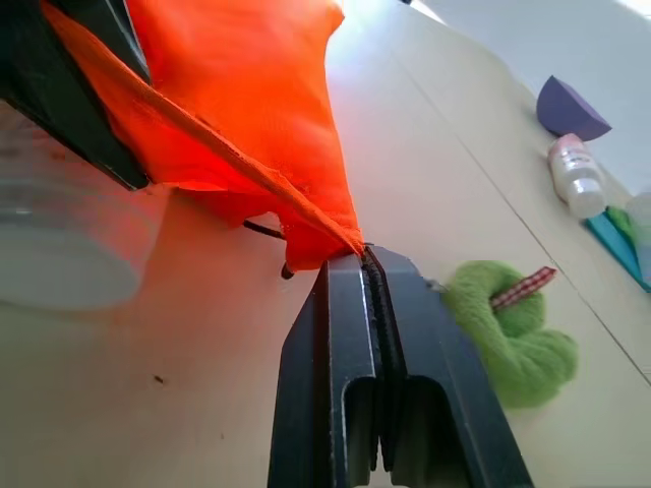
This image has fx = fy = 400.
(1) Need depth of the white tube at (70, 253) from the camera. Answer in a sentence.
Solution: The distance from the camera to the white tube at (70, 253) is 9.8 centimetres.
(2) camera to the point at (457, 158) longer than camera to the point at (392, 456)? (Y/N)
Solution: Y
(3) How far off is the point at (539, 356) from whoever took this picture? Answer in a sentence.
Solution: The distance from the camera to the point at (539, 356) comes out to 15.7 centimetres.
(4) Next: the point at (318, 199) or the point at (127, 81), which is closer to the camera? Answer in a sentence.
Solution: Between the point at (318, 199) and the point at (127, 81), the one more in the foreground is the point at (127, 81).
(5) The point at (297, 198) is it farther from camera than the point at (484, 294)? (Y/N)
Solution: N
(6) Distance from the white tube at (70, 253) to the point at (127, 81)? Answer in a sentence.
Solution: Going straight from the point at (127, 81) to the white tube at (70, 253) covers 4.7 centimetres.
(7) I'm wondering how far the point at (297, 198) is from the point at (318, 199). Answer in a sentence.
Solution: The point at (297, 198) lies at a distance from the point at (318, 199) of about 1.7 centimetres.
